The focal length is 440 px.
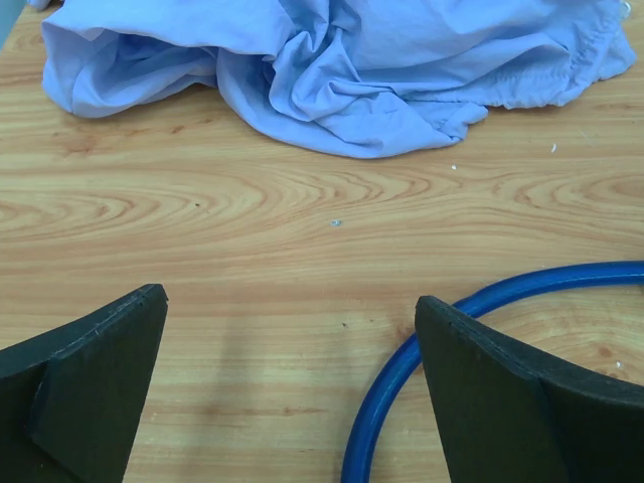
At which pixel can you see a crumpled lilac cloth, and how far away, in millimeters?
(342, 60), 270 millimeters

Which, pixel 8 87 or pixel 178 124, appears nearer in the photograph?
pixel 178 124

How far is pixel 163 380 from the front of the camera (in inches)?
8.33

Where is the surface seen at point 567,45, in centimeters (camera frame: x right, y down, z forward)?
(15.5, -12.4, 28.5)

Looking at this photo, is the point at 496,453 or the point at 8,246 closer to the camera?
the point at 496,453

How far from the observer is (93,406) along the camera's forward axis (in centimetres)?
9.4

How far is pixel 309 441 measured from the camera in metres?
0.20

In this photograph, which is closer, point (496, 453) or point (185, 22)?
point (496, 453)

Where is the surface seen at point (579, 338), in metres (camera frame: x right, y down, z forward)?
(0.125, 0.047, 0.218)

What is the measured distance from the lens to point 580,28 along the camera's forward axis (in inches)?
11.07

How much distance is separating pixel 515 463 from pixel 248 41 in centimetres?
23.2

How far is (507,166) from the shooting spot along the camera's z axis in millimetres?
274

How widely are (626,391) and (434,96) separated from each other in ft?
0.80

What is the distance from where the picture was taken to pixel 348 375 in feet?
0.69

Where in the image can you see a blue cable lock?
(551, 282)

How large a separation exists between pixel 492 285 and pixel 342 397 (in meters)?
0.09

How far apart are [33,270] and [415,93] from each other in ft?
0.86

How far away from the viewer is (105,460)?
10.1 cm

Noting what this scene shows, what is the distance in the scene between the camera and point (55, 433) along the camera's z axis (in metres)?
0.08
